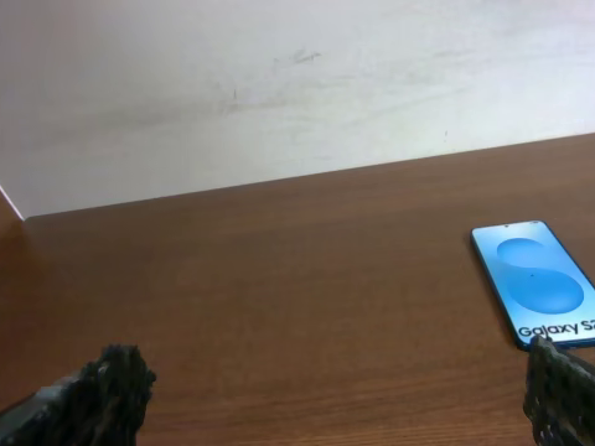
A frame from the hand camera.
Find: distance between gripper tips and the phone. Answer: Around 0.273 meters to the phone.
